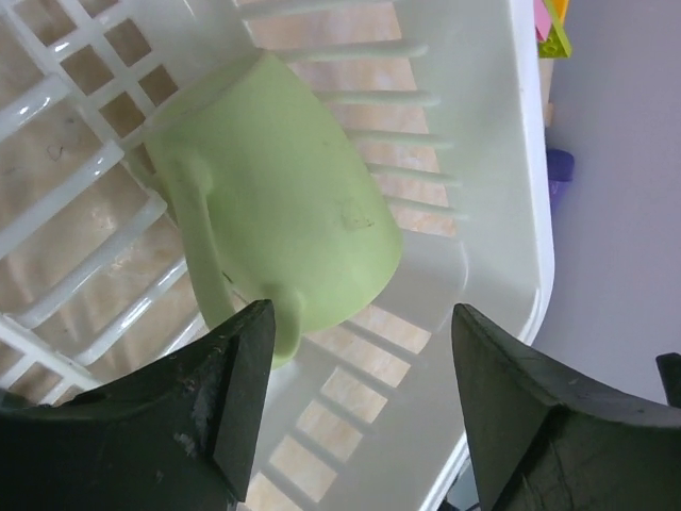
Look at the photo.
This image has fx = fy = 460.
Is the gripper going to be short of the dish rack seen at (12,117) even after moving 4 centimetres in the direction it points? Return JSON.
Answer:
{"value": false}
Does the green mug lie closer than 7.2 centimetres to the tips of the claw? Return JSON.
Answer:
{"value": true}
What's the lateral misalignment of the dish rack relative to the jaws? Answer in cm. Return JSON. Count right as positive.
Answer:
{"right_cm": -10}
